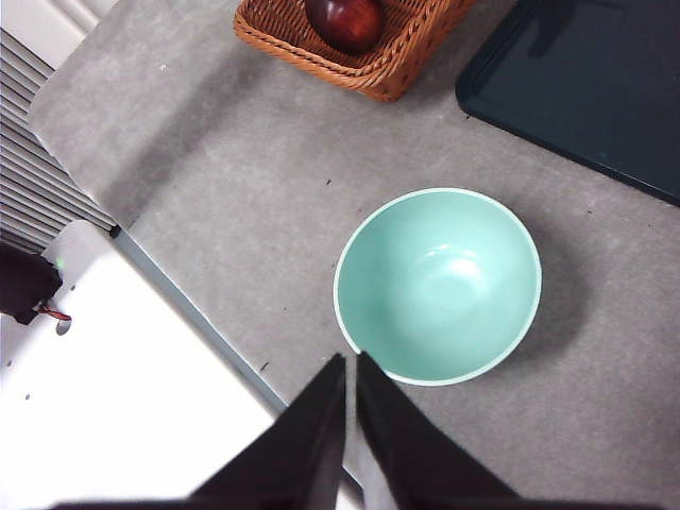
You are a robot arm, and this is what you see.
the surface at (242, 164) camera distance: 450 mm
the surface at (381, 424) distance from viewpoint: 85 mm
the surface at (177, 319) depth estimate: 410 mm
